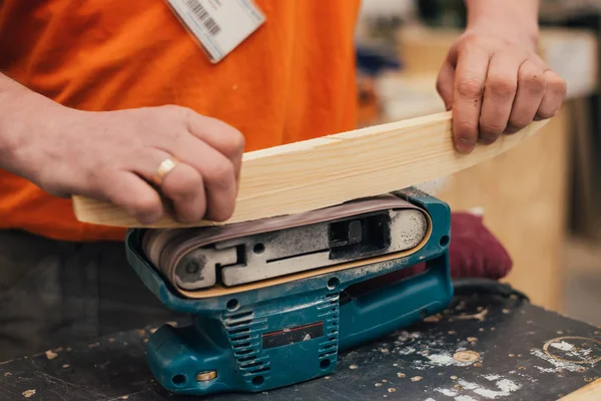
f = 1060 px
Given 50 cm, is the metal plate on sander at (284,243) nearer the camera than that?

no

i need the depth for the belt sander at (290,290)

87.5 cm

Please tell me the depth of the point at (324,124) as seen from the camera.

110.9 cm

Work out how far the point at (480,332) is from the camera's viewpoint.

97.2 cm

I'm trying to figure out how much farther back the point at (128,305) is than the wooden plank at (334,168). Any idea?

20.7 cm

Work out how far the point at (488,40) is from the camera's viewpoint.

98.9 cm

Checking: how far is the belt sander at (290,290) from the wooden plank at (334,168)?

10.7 cm

